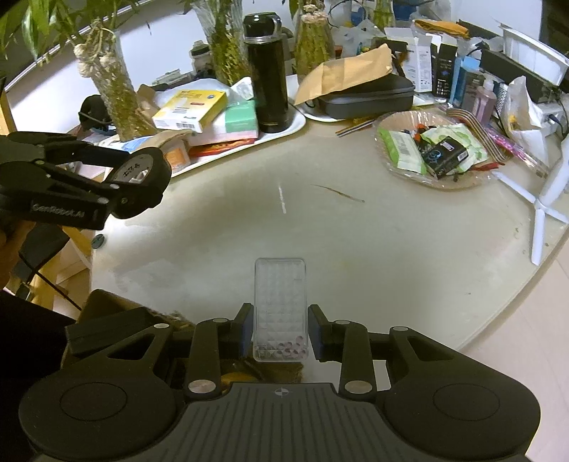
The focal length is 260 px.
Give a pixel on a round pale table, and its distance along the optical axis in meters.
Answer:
(355,248), 0.325 meters

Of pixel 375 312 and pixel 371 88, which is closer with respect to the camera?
pixel 375 312

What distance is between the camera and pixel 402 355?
0.07 m

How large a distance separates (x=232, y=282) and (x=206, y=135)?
28.8 cm

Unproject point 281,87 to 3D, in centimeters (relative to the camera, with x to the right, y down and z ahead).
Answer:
(0.0, -29.0, 42.3)

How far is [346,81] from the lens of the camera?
402 mm

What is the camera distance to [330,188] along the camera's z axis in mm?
390

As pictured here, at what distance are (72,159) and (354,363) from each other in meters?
0.26

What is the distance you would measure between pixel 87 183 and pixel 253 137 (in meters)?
0.38

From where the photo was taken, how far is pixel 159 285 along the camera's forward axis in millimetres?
326

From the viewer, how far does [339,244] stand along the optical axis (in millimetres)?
332

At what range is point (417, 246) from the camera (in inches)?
12.47

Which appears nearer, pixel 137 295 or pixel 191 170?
pixel 137 295

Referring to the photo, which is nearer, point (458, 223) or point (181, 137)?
point (458, 223)

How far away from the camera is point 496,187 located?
14.13 inches

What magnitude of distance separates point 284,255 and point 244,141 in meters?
0.25

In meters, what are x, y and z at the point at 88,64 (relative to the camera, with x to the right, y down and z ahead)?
(-0.390, -0.368, 0.330)

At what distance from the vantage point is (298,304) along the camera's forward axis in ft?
0.50
